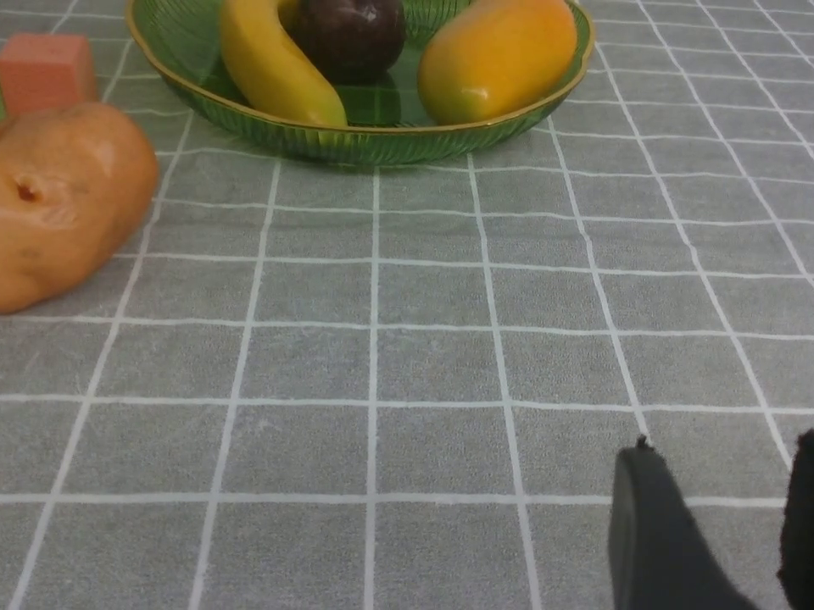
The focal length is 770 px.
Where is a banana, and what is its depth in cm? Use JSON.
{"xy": [288, 91], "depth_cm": 37.5}
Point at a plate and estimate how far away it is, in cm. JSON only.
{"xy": [390, 136], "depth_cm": 35.4}
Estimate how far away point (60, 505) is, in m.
0.238
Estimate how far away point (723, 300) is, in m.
0.331
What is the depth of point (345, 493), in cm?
24.8
